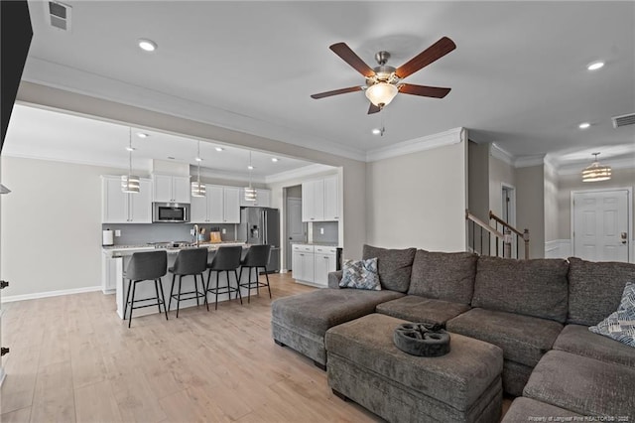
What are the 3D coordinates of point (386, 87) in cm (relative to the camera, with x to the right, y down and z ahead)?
(56, -100, 232)

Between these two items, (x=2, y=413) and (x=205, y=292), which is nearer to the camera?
(x=2, y=413)

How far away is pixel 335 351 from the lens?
221cm

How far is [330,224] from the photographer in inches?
269

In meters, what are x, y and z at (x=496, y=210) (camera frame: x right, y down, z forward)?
(3.33, -0.03, 5.33)

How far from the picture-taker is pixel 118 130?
4.20 metres

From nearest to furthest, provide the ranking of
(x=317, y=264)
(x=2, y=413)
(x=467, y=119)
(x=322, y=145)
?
(x=2, y=413) < (x=467, y=119) < (x=322, y=145) < (x=317, y=264)

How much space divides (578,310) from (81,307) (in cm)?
642

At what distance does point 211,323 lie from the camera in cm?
386

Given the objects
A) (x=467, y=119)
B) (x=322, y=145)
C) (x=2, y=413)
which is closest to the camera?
(x=2, y=413)

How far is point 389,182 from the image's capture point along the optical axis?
5.36 metres

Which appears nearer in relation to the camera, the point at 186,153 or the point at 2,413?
the point at 2,413

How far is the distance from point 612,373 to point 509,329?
0.66 meters

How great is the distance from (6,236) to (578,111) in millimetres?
9037

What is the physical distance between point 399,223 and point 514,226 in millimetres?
2931

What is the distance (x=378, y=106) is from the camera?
2547 millimetres

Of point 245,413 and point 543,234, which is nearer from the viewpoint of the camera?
point 245,413

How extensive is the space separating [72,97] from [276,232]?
5567mm

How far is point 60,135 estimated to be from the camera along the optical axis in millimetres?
4398

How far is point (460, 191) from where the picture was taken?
4.32 m

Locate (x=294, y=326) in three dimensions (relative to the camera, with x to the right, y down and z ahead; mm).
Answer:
(-234, 1152, 2877)

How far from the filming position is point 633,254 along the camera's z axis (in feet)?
20.0

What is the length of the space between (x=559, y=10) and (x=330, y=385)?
3.12 metres
